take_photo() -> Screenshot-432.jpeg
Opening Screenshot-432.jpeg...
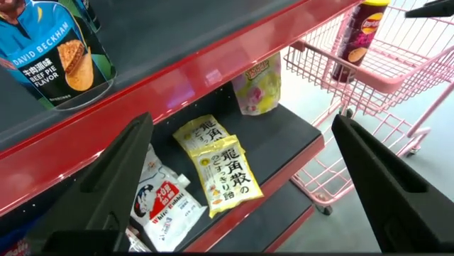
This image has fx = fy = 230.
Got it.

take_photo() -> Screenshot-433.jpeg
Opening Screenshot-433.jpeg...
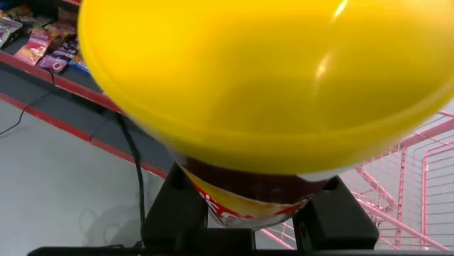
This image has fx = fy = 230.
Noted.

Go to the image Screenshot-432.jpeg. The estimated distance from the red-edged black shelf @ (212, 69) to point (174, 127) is 48.5 centimetres.
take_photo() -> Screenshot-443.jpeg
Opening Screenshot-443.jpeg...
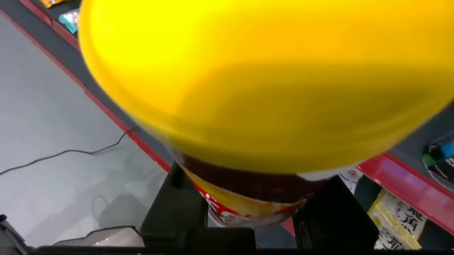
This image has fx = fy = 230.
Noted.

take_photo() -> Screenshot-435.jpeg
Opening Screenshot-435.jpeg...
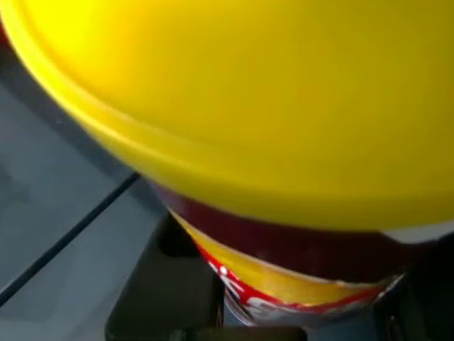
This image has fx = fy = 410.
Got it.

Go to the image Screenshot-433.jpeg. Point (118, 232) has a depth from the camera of 110.5 centimetres.
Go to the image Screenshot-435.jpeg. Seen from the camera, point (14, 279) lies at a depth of 24.6 centimetres.
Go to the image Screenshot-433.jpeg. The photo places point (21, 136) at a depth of 132.8 centimetres.
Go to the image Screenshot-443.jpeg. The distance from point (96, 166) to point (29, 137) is 44.5 centimetres.
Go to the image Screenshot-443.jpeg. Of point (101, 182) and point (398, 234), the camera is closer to point (398, 234).
